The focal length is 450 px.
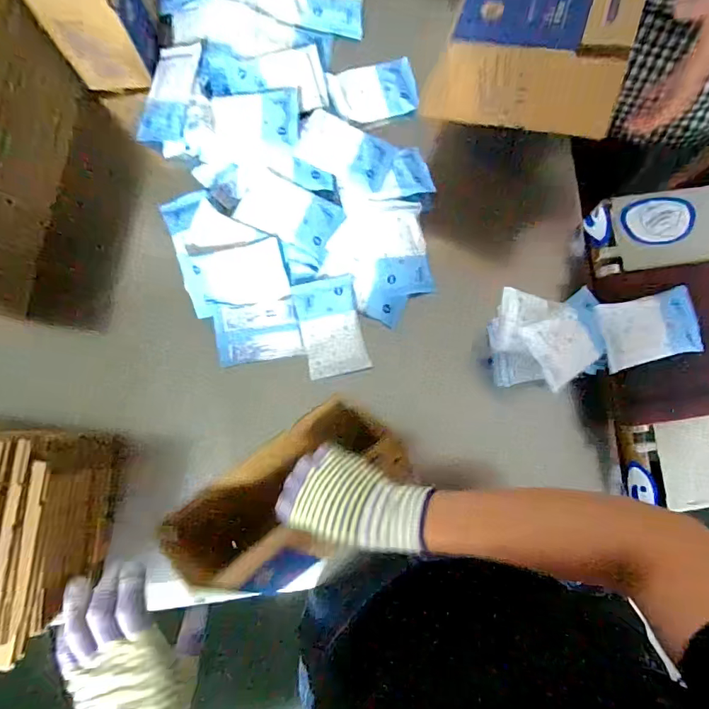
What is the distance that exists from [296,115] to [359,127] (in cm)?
10.0

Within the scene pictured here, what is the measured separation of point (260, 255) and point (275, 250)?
0.023 metres

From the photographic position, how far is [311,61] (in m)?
0.739

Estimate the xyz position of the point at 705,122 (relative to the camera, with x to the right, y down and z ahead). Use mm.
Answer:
(621, -407, 773)

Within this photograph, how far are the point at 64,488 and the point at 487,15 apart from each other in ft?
2.274

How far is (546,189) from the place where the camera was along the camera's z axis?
789 mm

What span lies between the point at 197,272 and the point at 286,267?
12.0cm

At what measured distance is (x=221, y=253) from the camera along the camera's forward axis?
65.0 cm

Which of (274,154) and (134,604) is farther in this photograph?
(274,154)

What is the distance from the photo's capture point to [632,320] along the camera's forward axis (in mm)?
548

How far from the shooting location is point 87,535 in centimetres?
61.6

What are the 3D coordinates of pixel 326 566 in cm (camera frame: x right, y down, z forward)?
(-3.7, 30.5, 62.0)

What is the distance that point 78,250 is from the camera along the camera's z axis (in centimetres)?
82.3

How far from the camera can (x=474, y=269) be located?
0.919m

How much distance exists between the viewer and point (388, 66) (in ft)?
2.488

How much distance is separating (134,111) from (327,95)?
0.319 m

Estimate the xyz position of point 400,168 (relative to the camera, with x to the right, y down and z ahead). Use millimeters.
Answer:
(74, -273, 700)

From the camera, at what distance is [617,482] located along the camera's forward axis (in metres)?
0.624

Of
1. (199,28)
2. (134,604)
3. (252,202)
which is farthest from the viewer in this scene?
(199,28)

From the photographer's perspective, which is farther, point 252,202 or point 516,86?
point 252,202

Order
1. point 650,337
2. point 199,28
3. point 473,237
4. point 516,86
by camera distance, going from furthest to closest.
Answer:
point 473,237, point 199,28, point 650,337, point 516,86

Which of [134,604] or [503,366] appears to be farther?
[503,366]

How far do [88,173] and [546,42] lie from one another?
0.704 m
